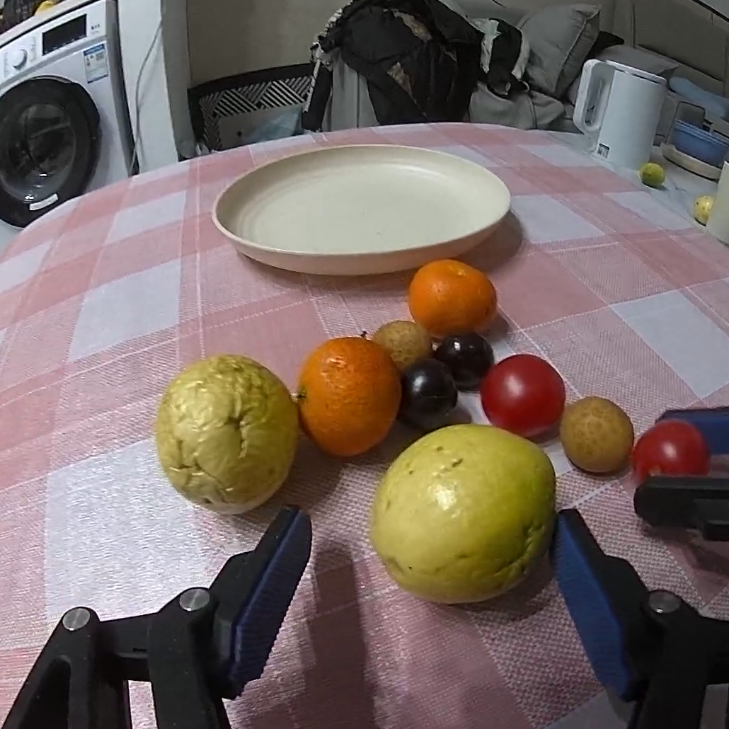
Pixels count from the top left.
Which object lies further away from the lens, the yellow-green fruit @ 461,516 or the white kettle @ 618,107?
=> the white kettle
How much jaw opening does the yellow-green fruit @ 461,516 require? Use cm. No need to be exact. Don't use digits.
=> five centimetres
